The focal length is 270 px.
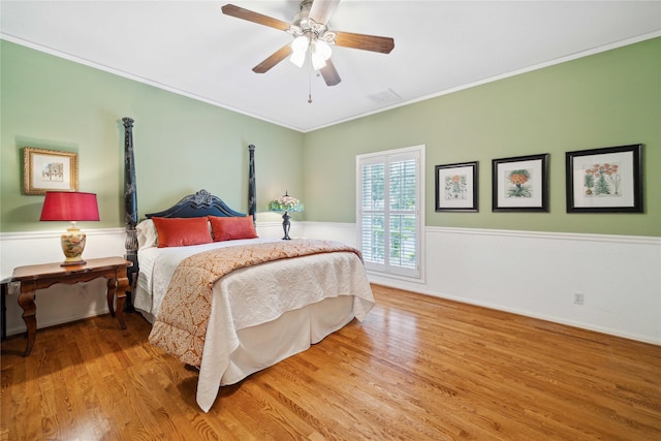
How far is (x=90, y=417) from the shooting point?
1.55 metres

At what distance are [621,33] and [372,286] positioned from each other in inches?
148

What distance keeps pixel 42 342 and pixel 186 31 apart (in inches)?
118

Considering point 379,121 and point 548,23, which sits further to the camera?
point 379,121

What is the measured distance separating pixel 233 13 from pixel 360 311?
2.71m

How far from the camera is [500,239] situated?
3.23m

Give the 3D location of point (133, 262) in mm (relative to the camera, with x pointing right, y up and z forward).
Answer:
(-2144, -461, 2994)

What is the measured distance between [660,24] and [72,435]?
506 cm

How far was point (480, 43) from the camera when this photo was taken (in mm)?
2602

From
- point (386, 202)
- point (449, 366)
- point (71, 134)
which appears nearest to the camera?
point (449, 366)

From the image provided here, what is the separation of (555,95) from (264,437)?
12.9 feet

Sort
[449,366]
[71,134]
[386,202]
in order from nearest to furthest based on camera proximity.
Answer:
1. [449,366]
2. [71,134]
3. [386,202]

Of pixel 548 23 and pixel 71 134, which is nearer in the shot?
pixel 548 23

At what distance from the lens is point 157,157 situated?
11.2ft

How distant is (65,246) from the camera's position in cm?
250

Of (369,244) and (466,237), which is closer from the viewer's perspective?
(466,237)

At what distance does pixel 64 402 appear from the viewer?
65.9 inches

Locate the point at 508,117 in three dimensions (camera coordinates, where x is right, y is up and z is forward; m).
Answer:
(2.06, 1.19, 3.18)

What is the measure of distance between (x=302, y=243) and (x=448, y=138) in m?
2.40

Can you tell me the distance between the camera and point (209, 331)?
5.50 feet

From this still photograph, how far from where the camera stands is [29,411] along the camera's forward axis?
1.59 metres

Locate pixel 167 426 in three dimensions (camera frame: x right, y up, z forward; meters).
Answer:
(-0.89, -1.12, 1.50)

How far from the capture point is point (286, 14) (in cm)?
226
